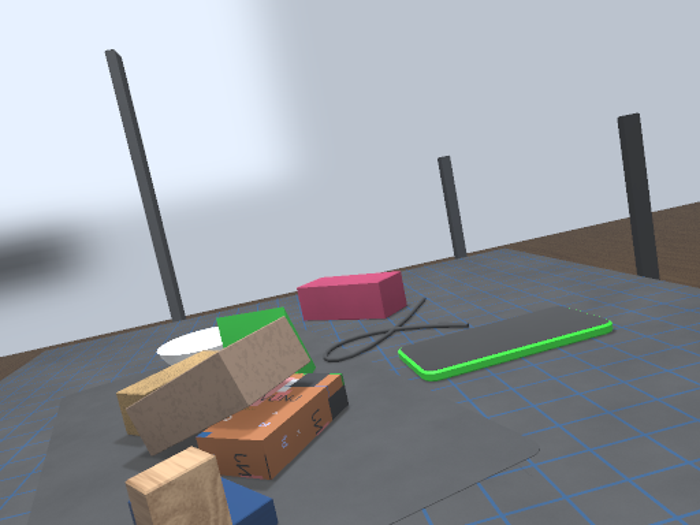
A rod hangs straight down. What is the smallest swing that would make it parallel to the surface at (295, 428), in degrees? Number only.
0
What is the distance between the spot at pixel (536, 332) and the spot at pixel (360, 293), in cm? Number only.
23
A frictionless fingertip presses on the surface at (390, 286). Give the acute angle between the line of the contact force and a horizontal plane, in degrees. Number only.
1
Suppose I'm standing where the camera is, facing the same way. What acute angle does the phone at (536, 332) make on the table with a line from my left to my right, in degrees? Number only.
12
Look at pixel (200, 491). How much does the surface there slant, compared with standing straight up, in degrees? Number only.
0
